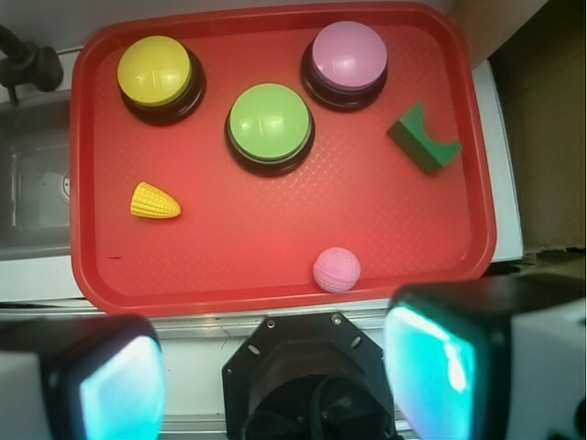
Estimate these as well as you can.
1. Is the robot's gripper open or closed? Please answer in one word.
Open
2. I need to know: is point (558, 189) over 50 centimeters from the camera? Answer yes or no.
No.
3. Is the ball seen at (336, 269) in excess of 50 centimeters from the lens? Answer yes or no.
No.
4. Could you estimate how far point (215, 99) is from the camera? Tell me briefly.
Estimated at 32.3 centimeters.
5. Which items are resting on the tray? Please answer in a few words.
Three buzzer-style buttons, toy corn, a ball and a green block.
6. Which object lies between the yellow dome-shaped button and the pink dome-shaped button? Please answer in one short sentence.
The light green dome-shaped button lies between them.
